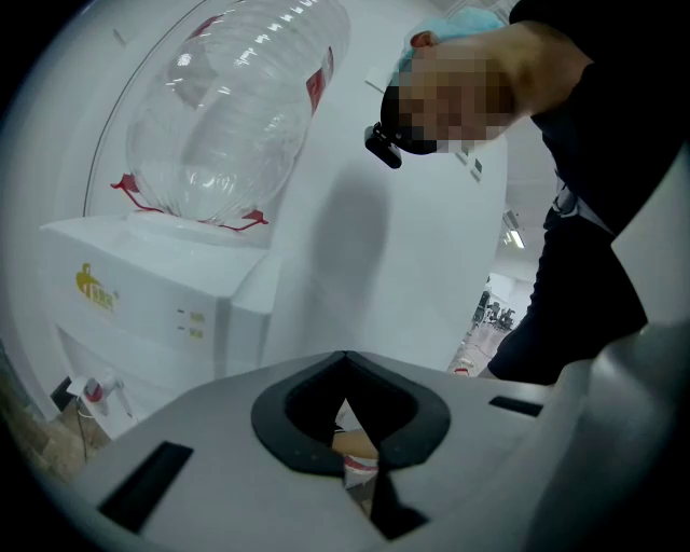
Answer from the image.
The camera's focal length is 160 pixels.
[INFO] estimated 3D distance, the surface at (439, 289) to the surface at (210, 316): 27 inches
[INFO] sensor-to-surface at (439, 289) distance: 23 inches
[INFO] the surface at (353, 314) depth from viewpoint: 19 inches
